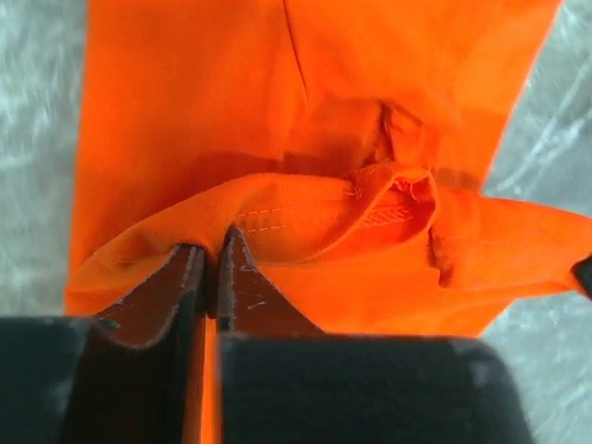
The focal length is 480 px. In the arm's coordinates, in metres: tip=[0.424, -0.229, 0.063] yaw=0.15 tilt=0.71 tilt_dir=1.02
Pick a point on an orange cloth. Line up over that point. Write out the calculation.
Orange cloth: pixel (310, 54)
Going straight down, the gripper lands at: (174, 196)
Error right in the picture ≈ 0.057 m
Error up in the picture ≈ 0.050 m
Picture right, in the arm's axes = (cos(yaw), sin(yaw)) = (cos(0.15), sin(0.15)) = (0.989, 0.149)
Picture up, in the arm's axes = (-sin(yaw), cos(yaw)) = (-0.149, 0.989)
Move = error right · picture right + error up · picture up = 0.057 · (0.989, 0.149) + 0.050 · (-0.149, 0.989) = (0.049, 0.058) m
Goal = tip + move = (0.424, -0.229) + (0.049, 0.058) = (0.473, -0.171) m
Length of the move = √(0.049² + 0.058²) = 0.076 m
Lined up before the move (within 0.02 m)? 0.076 ≥ 0.02, so no
